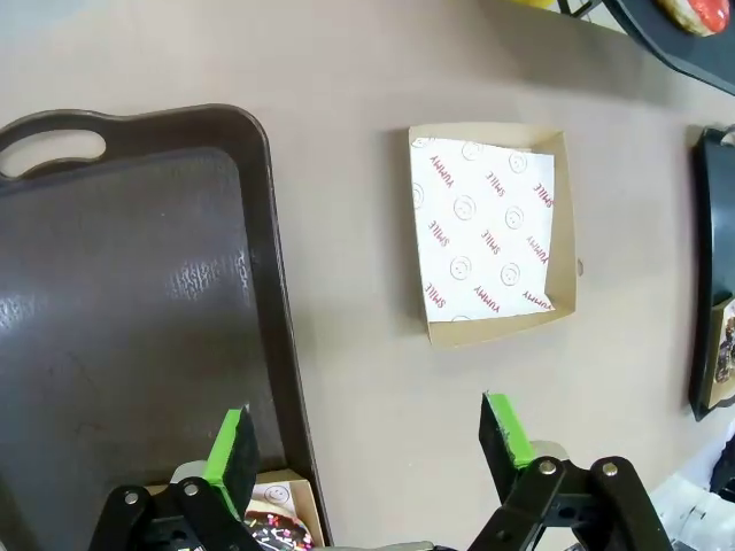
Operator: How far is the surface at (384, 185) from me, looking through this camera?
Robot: Maybe 27.2 centimetres.
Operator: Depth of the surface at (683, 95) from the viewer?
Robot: 37.1 centimetres or so.
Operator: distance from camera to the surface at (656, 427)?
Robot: Somewhere near 41.1 centimetres.
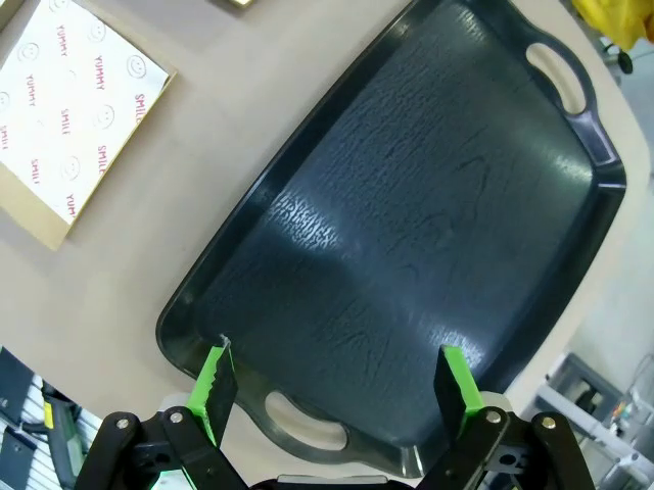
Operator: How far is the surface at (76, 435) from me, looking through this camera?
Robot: Maybe 36.4 centimetres.
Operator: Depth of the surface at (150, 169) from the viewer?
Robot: 23.1 centimetres or so.
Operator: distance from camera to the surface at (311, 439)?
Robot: Somewhere near 28.0 centimetres.
